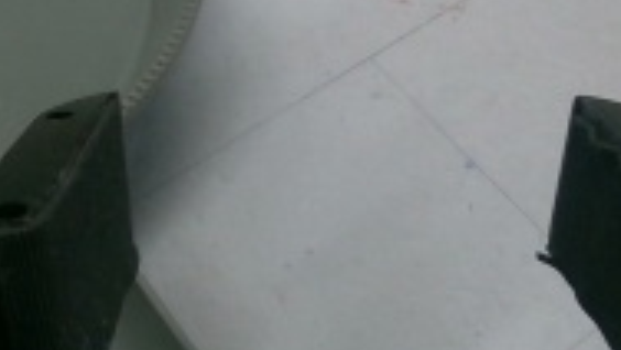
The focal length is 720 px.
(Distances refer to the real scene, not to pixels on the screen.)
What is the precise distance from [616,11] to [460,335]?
111mm

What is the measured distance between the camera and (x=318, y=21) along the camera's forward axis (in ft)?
0.70

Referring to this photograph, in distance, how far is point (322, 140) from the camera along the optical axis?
192 millimetres

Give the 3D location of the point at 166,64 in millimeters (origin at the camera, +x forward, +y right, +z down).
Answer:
(165, -33, -25)

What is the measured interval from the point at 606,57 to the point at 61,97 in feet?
0.50

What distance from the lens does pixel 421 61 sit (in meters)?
0.20

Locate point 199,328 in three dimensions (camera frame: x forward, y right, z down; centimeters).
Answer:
(16.6, -2.6, 3.6)

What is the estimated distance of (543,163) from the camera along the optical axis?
0.19 meters

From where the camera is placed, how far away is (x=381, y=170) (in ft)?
0.61

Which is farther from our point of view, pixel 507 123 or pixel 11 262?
pixel 507 123

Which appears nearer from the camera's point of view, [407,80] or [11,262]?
[11,262]

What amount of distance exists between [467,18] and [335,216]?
75 millimetres

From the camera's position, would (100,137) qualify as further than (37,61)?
No

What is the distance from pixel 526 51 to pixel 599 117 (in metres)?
0.11

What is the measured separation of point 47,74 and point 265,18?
0.06 m

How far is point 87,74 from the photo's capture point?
20.3cm

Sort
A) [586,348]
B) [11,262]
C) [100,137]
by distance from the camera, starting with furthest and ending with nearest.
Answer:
[586,348] > [100,137] > [11,262]

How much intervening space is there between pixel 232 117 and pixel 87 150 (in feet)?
0.34

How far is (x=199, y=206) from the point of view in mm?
183

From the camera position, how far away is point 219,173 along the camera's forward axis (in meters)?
0.19

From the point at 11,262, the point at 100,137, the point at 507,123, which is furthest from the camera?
the point at 507,123

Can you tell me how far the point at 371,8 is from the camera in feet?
0.70

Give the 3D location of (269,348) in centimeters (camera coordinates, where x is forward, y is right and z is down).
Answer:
(16.4, -1.0, 4.0)
